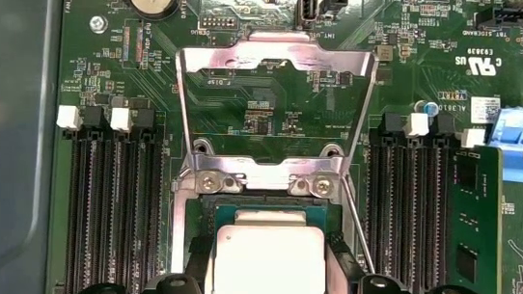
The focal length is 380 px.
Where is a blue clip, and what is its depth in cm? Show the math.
Position in the image: (514, 124)
Edges: (508, 181), (516, 107)
Size in pixels = √((516 - 508)² + (181 - 107)²) = 74 px
True size ≈ 3.1 cm
Distance from the camera = focal length × true size / size in pixels = 380 × 3.1 / 74 = 15.9 cm
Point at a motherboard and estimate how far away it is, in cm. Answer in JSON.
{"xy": [456, 25], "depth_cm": 16.6}
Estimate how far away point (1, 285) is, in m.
0.134
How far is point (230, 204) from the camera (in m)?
0.154
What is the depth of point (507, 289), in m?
0.160
